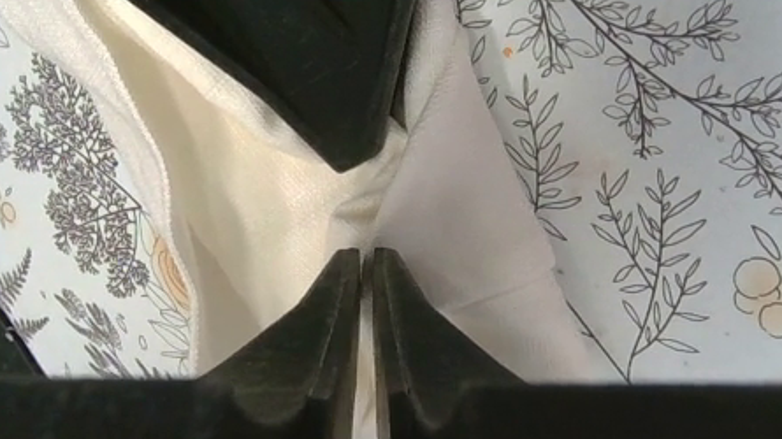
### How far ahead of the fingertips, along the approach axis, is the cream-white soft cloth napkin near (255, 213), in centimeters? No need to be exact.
3

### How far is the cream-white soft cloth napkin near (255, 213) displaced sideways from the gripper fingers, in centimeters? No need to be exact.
3 left

